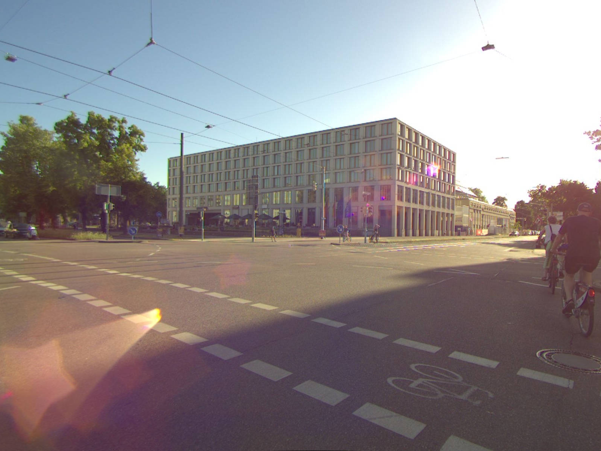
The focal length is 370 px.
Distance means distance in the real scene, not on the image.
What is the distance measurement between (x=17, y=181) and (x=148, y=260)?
70258mm

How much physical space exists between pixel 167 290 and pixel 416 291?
5.16 metres

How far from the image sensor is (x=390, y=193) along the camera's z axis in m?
73.5

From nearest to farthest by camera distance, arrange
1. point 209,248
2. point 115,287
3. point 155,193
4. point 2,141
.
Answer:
1. point 115,287
2. point 209,248
3. point 155,193
4. point 2,141

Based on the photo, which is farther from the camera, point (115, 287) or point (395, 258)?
point (395, 258)

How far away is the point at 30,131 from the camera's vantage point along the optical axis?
66.1 m

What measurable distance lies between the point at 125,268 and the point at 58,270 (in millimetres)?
1608

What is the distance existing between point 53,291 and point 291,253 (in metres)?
10.7

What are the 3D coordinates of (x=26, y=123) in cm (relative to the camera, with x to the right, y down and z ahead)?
(-5224, -1869, 7380)

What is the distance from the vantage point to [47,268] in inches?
424

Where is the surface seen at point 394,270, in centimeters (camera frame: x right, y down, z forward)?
(286, 132, 1107)

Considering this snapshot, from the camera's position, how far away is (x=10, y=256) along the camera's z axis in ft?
45.4

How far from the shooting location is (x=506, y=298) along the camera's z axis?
718 centimetres

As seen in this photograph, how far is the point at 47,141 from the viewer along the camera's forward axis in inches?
2588

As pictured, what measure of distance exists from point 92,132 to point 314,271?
52034 mm

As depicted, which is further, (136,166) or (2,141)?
(2,141)

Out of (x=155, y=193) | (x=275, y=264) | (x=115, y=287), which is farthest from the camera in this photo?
(x=155, y=193)

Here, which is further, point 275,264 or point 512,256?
point 512,256

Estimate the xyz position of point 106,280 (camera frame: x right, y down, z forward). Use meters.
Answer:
(-4.33, 1.19, 8.52)

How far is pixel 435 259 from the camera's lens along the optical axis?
15377 mm

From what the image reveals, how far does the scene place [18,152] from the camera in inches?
2520

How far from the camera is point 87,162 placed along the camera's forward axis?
52.2 meters

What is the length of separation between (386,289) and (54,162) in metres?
59.2
